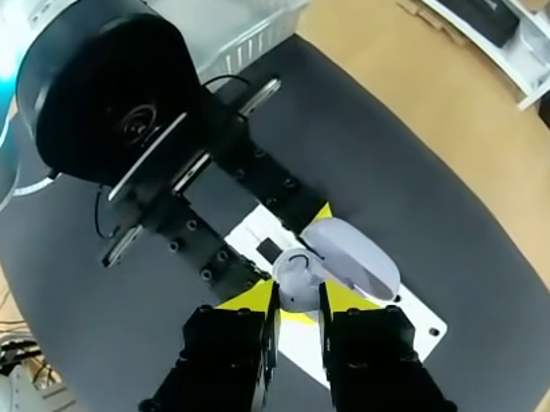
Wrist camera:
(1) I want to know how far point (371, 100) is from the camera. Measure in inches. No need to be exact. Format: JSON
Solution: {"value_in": 15}
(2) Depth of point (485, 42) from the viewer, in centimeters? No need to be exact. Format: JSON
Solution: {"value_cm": 115}
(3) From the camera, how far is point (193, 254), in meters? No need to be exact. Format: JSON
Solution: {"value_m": 0.12}
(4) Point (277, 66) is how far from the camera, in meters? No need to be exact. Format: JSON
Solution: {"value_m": 0.39}
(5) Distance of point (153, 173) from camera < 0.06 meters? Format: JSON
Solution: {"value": false}
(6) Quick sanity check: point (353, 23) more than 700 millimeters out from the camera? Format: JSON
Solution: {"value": true}
